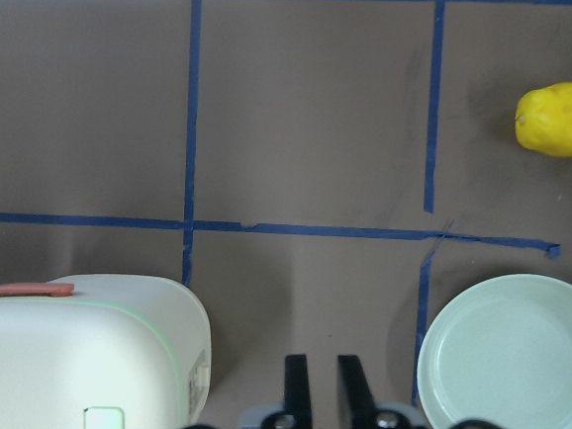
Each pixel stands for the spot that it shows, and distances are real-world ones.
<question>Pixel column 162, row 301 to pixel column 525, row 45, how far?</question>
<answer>423 millimetres</answer>
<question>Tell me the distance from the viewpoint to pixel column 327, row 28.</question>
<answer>465 millimetres</answer>
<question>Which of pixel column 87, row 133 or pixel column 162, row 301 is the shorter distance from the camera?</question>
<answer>pixel column 162, row 301</answer>
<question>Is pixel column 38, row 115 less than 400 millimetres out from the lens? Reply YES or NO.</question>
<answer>NO</answer>
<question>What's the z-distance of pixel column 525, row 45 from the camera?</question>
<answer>456 millimetres</answer>
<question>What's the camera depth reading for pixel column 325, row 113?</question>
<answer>469 millimetres</answer>
